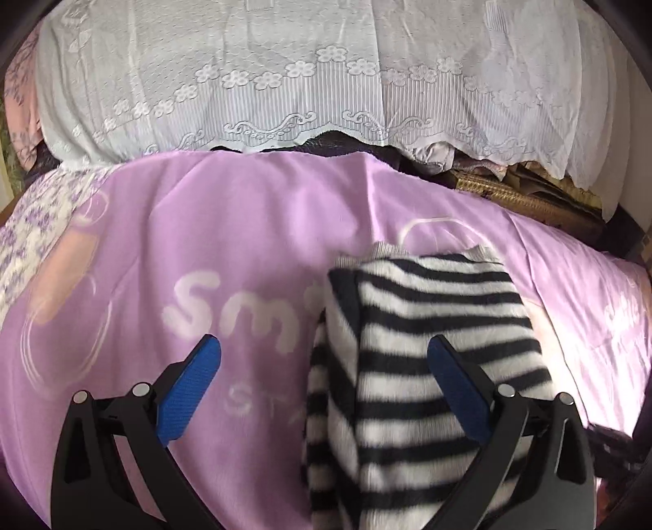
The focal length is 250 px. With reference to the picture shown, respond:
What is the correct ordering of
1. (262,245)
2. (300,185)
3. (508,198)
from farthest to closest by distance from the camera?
(508,198)
(300,185)
(262,245)

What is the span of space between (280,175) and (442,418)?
33.3 cm

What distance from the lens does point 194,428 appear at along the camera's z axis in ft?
0.387

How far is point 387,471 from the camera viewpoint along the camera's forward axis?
0.298ft

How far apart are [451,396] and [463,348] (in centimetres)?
7.2

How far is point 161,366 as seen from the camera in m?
0.140

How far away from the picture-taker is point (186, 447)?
0.108 metres

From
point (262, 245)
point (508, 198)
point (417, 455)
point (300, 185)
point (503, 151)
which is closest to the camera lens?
point (417, 455)

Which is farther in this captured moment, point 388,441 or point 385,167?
point 385,167

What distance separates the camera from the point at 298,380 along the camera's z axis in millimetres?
159

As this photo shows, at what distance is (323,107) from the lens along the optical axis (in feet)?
1.310

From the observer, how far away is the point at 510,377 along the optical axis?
0.118 metres

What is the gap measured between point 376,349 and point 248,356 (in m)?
0.089

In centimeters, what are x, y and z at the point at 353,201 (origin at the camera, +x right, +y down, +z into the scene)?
(3.9, -8.3, 31.3)

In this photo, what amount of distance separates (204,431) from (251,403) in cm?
3.8

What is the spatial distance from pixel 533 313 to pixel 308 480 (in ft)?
0.949

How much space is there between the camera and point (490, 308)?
0.172 meters

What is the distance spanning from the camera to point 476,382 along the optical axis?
0.235ft

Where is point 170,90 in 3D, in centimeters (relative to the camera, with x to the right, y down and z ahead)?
(-30.2, -35.0, 33.7)

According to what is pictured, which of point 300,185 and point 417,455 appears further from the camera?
point 300,185

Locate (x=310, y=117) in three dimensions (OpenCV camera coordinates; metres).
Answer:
(-0.023, -0.280, 0.413)

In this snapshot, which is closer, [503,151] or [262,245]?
[262,245]
